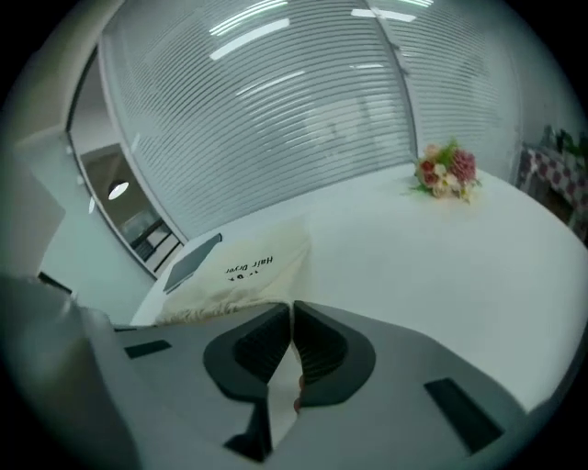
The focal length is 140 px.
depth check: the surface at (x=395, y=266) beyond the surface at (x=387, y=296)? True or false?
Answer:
true
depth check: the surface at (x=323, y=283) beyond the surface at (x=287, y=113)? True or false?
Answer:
false
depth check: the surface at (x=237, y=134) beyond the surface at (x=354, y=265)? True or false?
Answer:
true
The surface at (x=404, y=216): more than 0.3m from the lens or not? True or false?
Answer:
false
